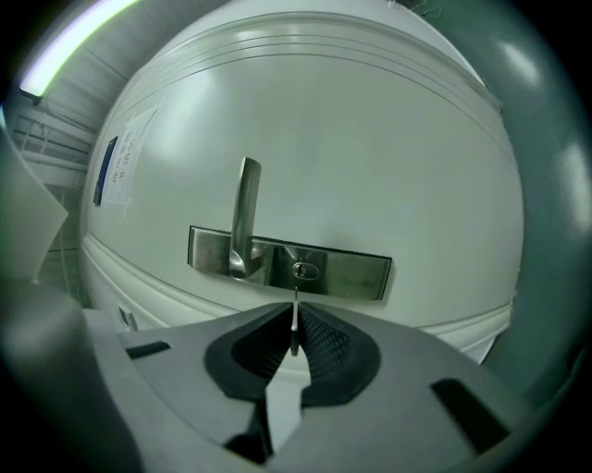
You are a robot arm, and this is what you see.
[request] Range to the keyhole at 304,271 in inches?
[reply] ~7.4 in.
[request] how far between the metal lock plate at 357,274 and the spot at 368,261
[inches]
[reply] ~1.0 in.
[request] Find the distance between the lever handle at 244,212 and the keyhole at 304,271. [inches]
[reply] ~4.4 in.
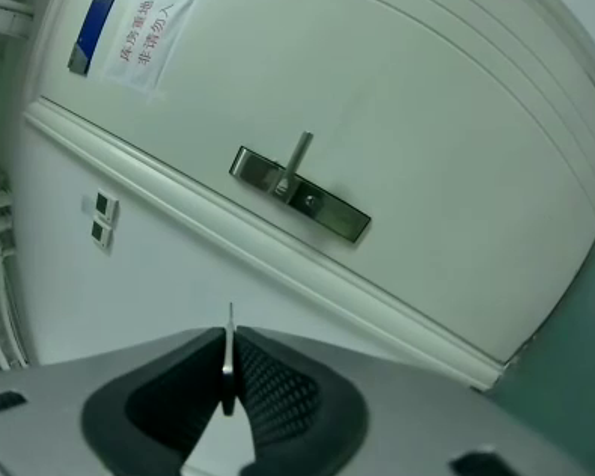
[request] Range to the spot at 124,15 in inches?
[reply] ~13.1 in.
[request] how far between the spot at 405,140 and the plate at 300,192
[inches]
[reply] ~9.9 in.
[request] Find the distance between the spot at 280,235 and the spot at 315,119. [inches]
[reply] ~10.7 in.
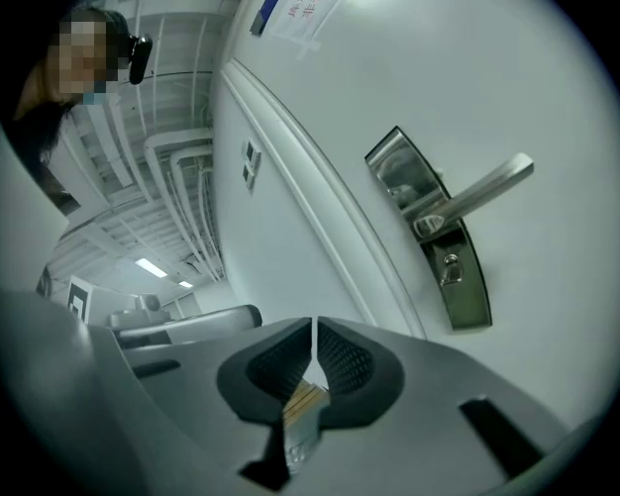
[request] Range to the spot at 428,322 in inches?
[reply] ~8.6 in.
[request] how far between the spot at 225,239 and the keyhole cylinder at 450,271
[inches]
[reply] ~74.5 in.
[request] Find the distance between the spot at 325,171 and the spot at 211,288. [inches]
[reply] ~212.0 in.
